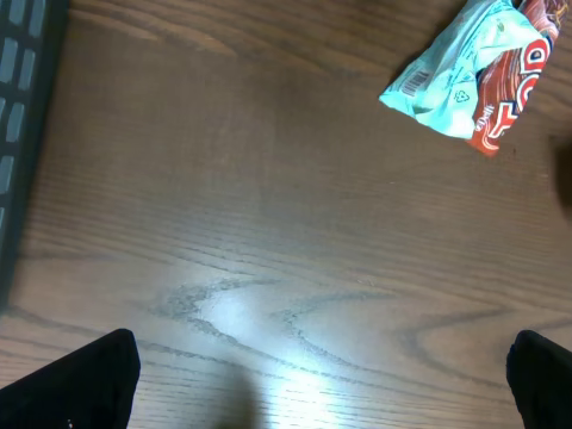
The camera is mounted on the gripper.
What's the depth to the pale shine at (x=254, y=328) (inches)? 13.4 in
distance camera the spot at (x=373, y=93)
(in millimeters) 325 mm
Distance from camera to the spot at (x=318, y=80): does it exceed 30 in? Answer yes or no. No
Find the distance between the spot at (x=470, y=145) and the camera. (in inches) 13.0 in
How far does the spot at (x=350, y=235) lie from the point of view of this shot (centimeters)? 33.5 cm
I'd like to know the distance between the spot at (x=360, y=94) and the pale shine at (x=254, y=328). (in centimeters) 22.1 cm
